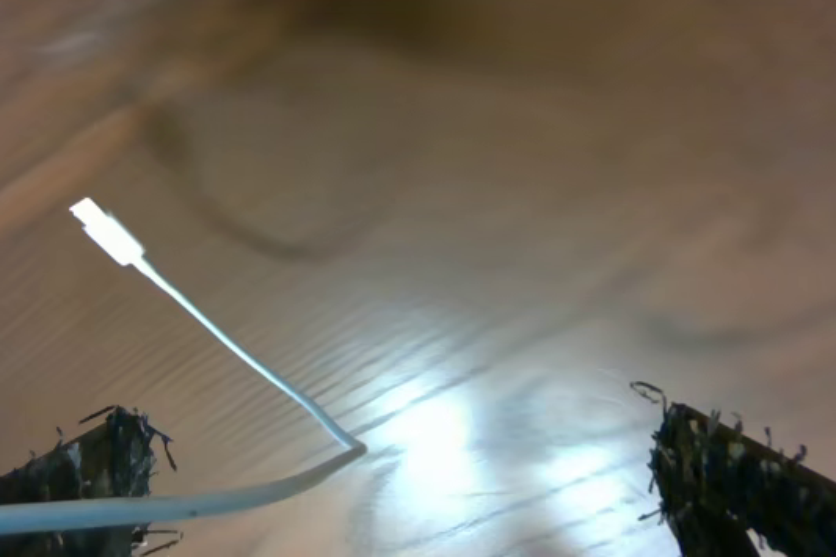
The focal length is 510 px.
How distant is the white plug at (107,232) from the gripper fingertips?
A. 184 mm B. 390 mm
A
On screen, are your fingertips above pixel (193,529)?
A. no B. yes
B
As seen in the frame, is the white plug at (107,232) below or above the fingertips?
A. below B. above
B
